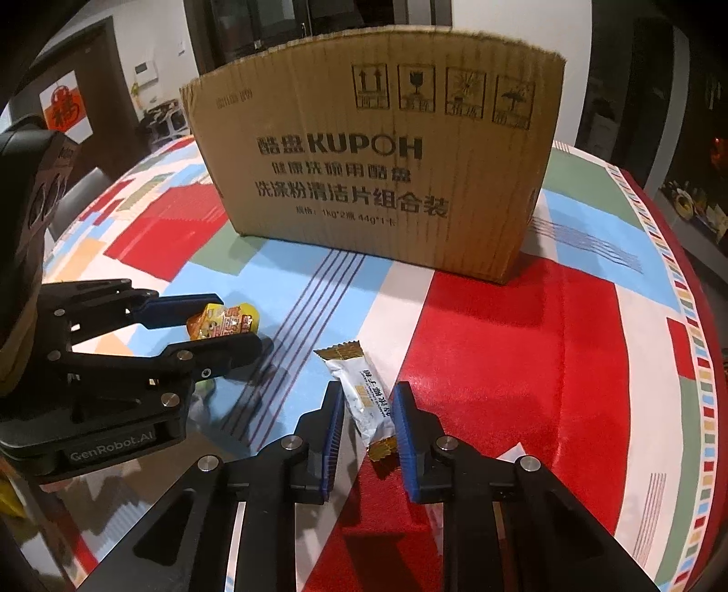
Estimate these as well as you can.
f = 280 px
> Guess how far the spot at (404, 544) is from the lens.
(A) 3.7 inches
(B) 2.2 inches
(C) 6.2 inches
A
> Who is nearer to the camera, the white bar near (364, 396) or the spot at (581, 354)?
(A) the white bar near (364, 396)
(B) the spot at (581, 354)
A
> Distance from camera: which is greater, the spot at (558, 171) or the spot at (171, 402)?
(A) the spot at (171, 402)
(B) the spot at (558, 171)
B
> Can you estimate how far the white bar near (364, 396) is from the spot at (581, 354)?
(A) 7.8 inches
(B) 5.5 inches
B
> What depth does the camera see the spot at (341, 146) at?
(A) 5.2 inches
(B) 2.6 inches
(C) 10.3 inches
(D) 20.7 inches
A
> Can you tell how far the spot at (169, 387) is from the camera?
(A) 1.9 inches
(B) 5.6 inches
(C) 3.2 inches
C
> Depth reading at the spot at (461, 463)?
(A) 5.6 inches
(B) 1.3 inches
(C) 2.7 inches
C
